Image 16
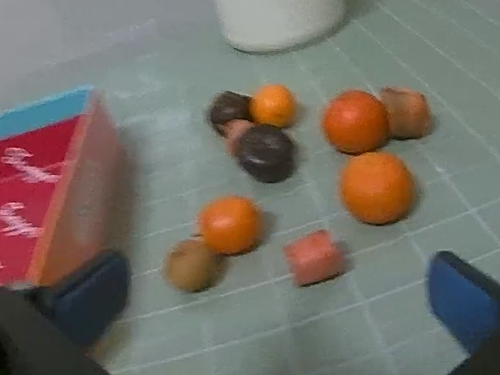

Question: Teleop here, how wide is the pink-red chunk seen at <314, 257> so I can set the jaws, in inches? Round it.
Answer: 1

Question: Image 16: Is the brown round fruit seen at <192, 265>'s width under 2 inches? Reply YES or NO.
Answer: YES.

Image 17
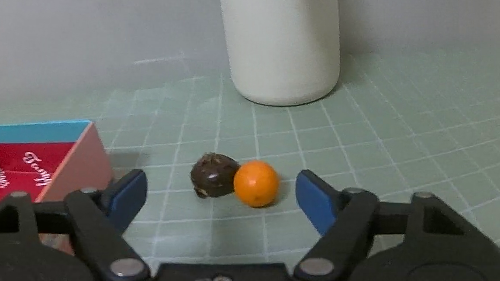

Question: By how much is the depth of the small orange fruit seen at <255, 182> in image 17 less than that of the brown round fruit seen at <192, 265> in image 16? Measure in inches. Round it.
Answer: 2

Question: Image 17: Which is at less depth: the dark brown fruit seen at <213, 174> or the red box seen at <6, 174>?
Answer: dark brown fruit

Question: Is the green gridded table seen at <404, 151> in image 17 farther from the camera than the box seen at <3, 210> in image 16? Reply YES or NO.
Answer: NO.

